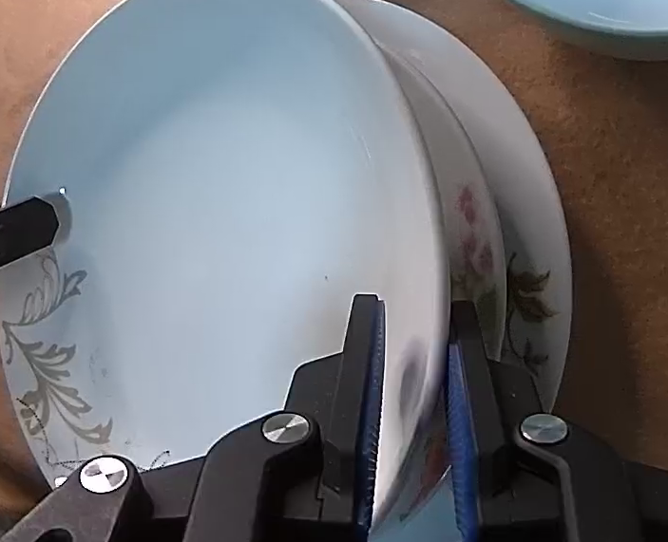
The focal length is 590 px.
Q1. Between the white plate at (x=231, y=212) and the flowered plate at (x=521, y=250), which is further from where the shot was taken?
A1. The white plate

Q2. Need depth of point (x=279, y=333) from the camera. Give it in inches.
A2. 6.2 in

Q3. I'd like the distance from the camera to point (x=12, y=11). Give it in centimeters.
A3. 34.6 cm

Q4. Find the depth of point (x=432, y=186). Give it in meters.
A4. 0.113 m

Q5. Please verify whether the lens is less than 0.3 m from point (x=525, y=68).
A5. Yes

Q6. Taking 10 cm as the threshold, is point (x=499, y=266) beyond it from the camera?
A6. Yes

